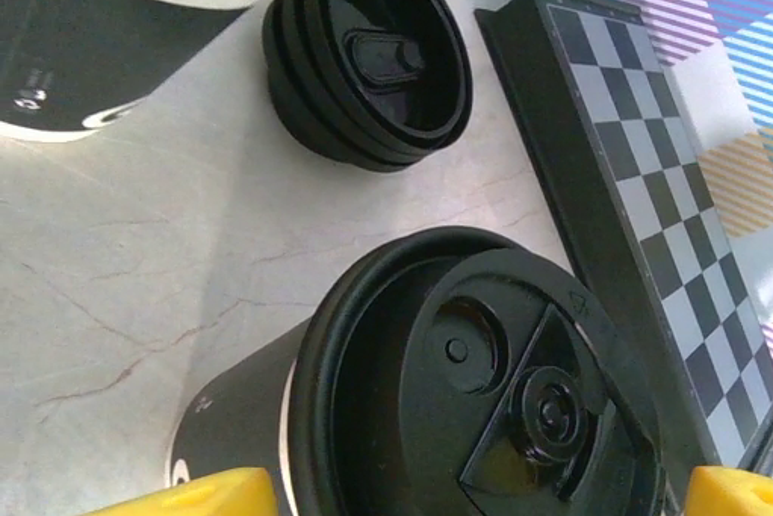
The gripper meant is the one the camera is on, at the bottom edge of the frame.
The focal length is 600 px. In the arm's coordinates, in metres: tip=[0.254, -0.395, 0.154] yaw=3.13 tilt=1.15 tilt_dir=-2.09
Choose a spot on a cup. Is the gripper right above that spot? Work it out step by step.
Cup: at (112, 5)
Spot straight below the gripper: (453, 504)
Offset right in the picture ≈ -0.063 m
Offset up in the picture ≈ 0.094 m
Picture right, in the arm's axes = (cos(yaw), sin(yaw)) = (cos(3.13), sin(3.13)) = (-1.000, 0.012)
Picture up, in the arm's axes = (-sin(yaw), cos(yaw)) = (-0.012, -1.000)
Move = offset right × picture right + offset up × picture up = -0.063 × (-1.000, 0.012) + 0.094 × (-0.012, -1.000) = (0.062, -0.095) m
Goal = tip + move = (0.254, -0.395) + (0.062, -0.095) = (0.316, -0.490) m
Length of the move = √(0.062² + (-0.095)²) = 0.113 m
Lined up (within 0.02 m)? 0.113 ≥ 0.02, so no
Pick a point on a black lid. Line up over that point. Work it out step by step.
Black lid: at (478, 474)
Spot straight below the gripper: (453, 504)
Offset right in the picture ≈ 0.005 m
Offset up in the picture ≈ 0.005 m
Picture right, in the arm's axes = (cos(yaw), sin(yaw)) = (cos(3.13), sin(3.13)) = (-1.000, 0.012)
Picture up, in the arm's axes = (-sin(yaw), cos(yaw)) = (-0.012, -1.000)
Move = offset right × picture right + offset up × picture up = 0.005 × (-1.000, 0.012) + 0.005 × (-0.012, -1.000) = (-0.005, -0.005) m
Goal = tip + move = (0.254, -0.395) + (-0.005, -0.005) = (0.249, -0.400) m
Length of the move = √((-0.005)² + (-0.005)²) = 0.007 m
Lined up to begin with (within 0.02 m)? 0.007 < 0.02, so yes
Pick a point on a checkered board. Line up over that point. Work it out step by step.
Checkered board: at (660, 227)
Spot straight below the gripper: (453, 504)
Offset right in the picture ≈ 0.262 m
Offset up in the picture ≈ 0.199 m
Picture right, in the arm's axes = (cos(yaw), sin(yaw)) = (cos(3.13), sin(3.13)) = (-1.000, 0.012)
Picture up, in the arm's axes = (-sin(yaw), cos(yaw)) = (-0.012, -1.000)
Move = offset right × picture right + offset up × picture up = 0.262 × (-1.000, 0.012) + 0.199 × (-0.012, -1.000) = (-0.264, -0.196) m
Goal = tip + move = (0.254, -0.395) + (-0.264, -0.196) = (-0.010, -0.591) m
Length of the move = √((-0.264)² + (-0.196)²) = 0.329 m
Lined up to begin with (within 0.02 m)? 0.329 ≥ 0.02, so no
